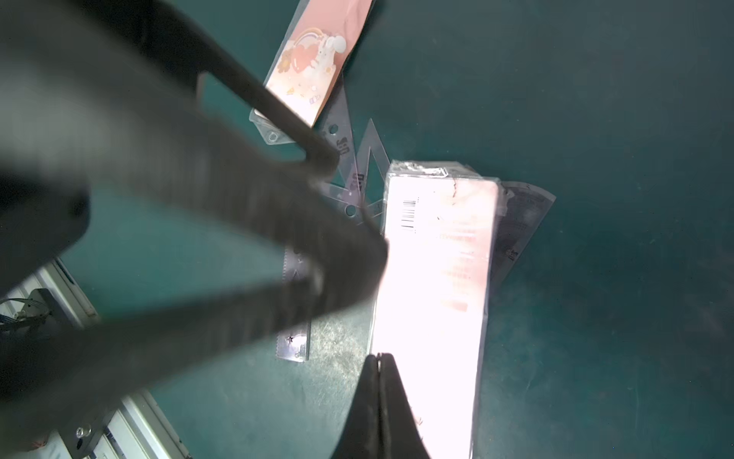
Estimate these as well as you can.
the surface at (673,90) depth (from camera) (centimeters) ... 18.0
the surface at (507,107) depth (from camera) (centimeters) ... 20.9
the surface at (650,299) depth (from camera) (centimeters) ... 16.6
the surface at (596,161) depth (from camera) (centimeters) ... 18.6
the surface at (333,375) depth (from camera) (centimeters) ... 21.9
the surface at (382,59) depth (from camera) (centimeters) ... 24.8
